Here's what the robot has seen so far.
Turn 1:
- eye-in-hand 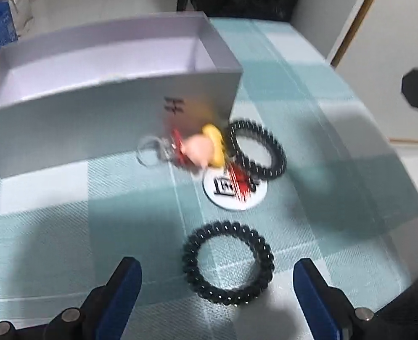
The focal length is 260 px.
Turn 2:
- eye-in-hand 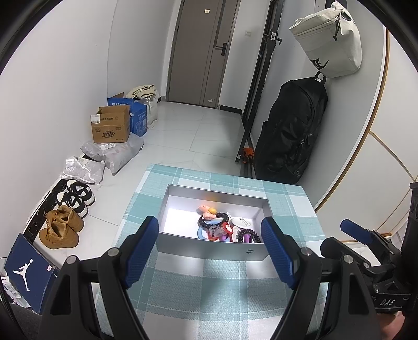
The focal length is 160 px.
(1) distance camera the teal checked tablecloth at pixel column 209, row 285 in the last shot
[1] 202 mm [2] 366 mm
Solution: 1
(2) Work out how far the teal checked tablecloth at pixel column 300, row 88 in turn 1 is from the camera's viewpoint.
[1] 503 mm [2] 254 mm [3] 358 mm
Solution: 2
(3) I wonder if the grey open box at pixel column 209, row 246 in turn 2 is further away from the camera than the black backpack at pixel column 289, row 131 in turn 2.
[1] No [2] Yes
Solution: 1
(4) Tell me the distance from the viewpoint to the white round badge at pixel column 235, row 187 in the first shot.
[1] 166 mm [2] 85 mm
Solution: 1
